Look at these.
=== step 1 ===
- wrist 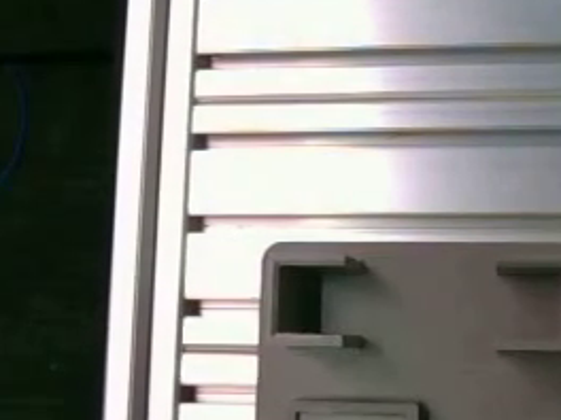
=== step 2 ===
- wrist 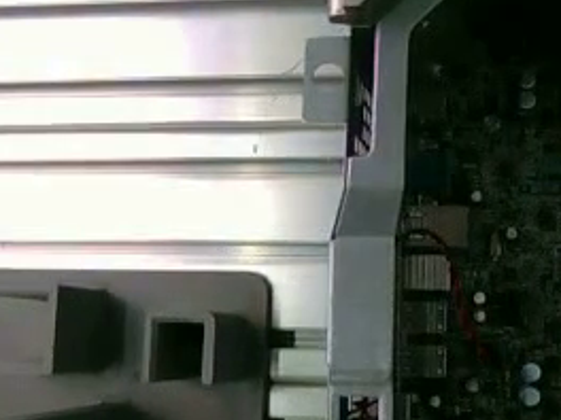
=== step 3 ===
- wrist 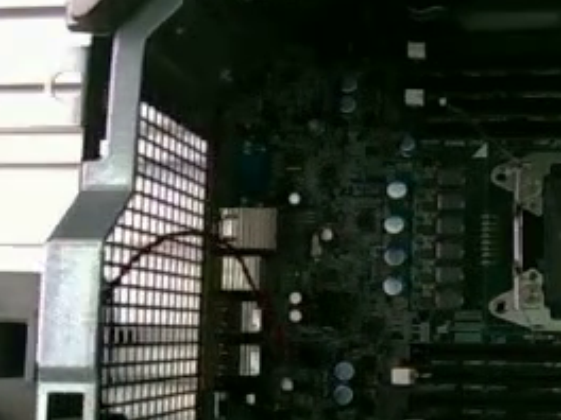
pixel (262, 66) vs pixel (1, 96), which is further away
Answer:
Pixel (1, 96)
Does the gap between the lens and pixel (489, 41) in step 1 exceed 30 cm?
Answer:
Yes
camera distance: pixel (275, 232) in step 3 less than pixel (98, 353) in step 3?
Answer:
No
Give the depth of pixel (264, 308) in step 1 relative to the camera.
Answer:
About 36.9 cm
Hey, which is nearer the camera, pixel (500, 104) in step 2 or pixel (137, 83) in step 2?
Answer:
Pixel (500, 104) in step 2
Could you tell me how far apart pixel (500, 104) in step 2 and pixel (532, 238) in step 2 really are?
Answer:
About 6.0 cm
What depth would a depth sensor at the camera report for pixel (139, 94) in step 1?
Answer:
About 43.0 cm
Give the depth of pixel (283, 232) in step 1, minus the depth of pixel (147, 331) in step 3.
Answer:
11.7 cm
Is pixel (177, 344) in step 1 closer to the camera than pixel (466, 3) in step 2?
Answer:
No
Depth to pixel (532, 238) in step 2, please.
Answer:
About 34.1 cm
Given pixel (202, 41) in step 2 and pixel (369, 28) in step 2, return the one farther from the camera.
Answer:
Pixel (202, 41) in step 2
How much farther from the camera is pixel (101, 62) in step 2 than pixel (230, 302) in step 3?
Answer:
7.2 cm
